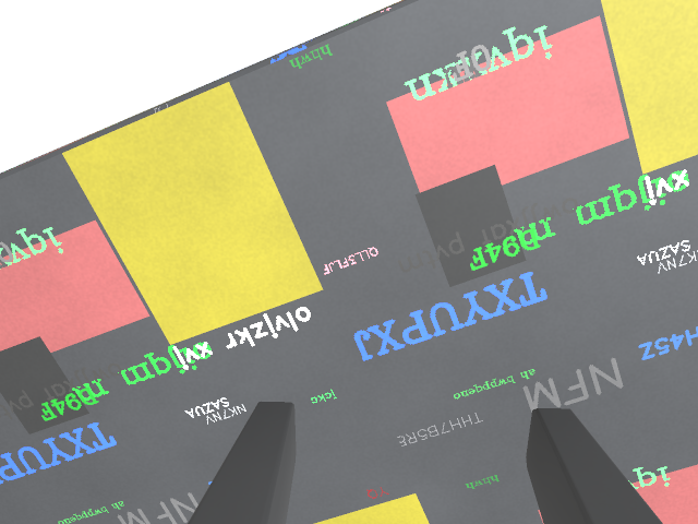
Measured along the approach axis, the fingertips are short of the box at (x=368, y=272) by 1.1 cm.
Measured along the approach axis, the fingertips are short of the spot at (x=331, y=308) by 1.1 cm.
Measured along the approach axis, the fingertips are short of the spot at (x=275, y=345) by 1.0 cm.
Measured along the approach axis, the fingertips are short of the spot at (x=407, y=66) by 1.2 cm.
The side of the gripper that the spot at (x=275, y=345) is on is the left.
The horizontal and vertical correction to target the box is 1.0 cm to the left and 3.2 cm up.
Seen from the hand camera, aiming at the spot at (x=331, y=308) calls for a shift up.
The in-plane displacement between the gripper axis and the spot at (x=407, y=66) amounts to 0.3 cm to the left and 7.4 cm up.
